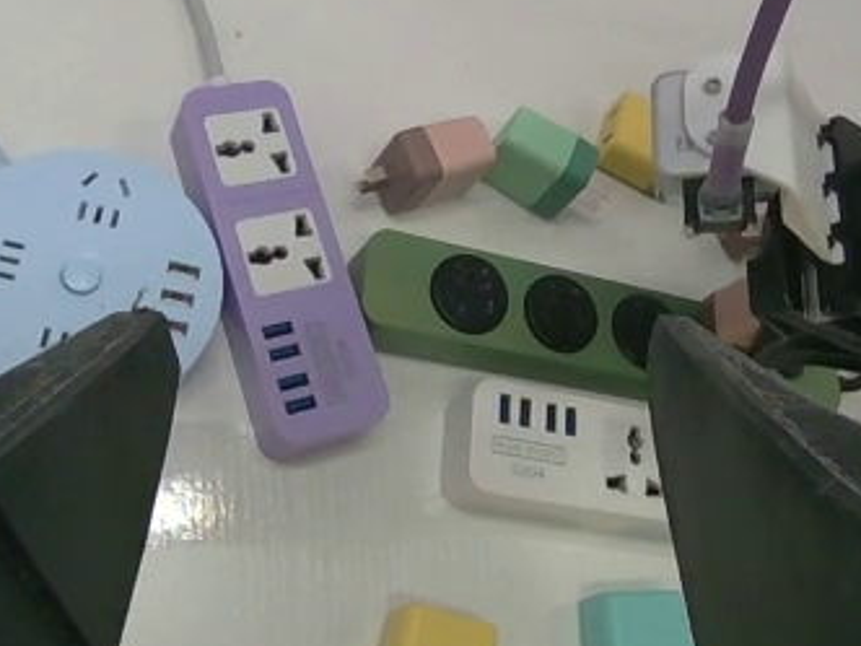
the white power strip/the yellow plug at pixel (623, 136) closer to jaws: the white power strip
